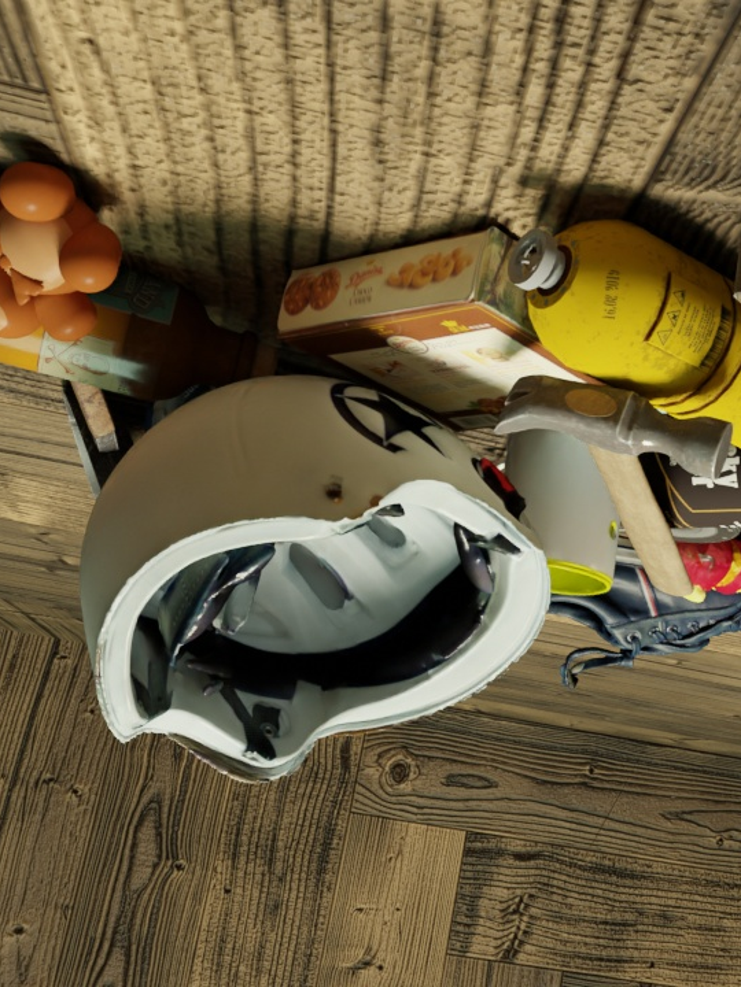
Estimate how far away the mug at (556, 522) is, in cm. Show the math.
Edges: (535, 429), (600, 594)
True size ≈ 11.5 cm
Size in the image = sqrt((600 - 535)^2 + (594 - 429)^2) = 177 px
Focal length ≈ 1260 px
Distance = focal length * true size / size in the image = 1260 * 11.5 / 177 = 81.9 cm
